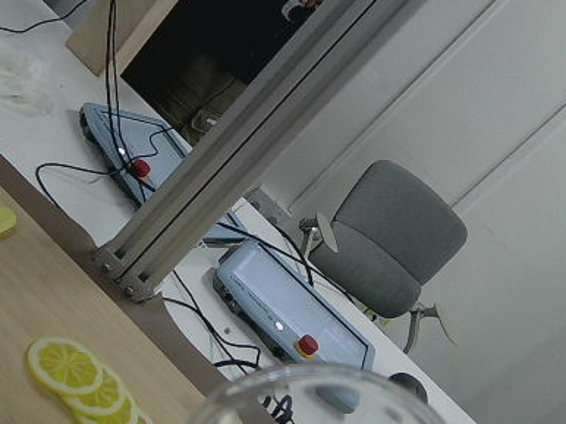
(1) How much distance separates the camera from the surface at (509, 288)? (in feet) No need to be exact. Answer in a sentence.
Solution: It's about 8 feet away.
(2) What is the distance between the surface at (21, 292) and the surface at (409, 75), measured point to point? (in feet) No need to be exact. Answer in a sentence.
Solution: I'd say 7 feet.
(3) What's farther from the viewpoint: the surface at (506, 256) or the surface at (21, 292)? Answer in a sentence.
Solution: The surface at (506, 256) is further.
(4) Could you tell me how far apart the surface at (219, 285) and the surface at (163, 15) really are? (in feet) No need to be exact. Tell me briefly.
Solution: Best guess: 2 feet.
(5) Given the surface at (163, 15) and the surface at (219, 285), return the one farther from the camera. Answer in a sentence.
Solution: The surface at (163, 15) is further away.
